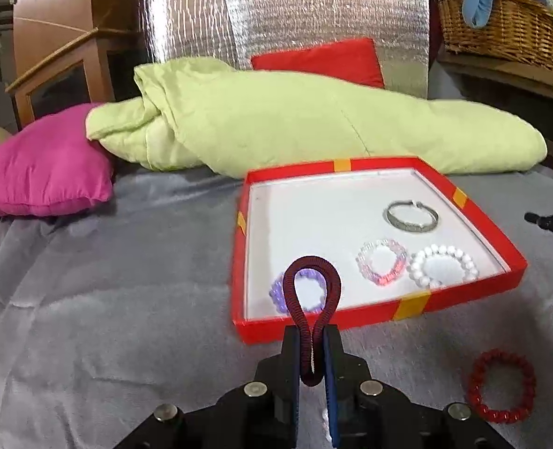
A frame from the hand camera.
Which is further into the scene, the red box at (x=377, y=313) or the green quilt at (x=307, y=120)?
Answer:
green quilt
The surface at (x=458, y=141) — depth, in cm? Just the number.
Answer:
39.1
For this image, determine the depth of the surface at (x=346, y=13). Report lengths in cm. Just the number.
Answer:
76.8
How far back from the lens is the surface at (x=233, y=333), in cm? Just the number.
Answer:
22.1
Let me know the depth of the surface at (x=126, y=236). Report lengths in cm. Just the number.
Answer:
38.8
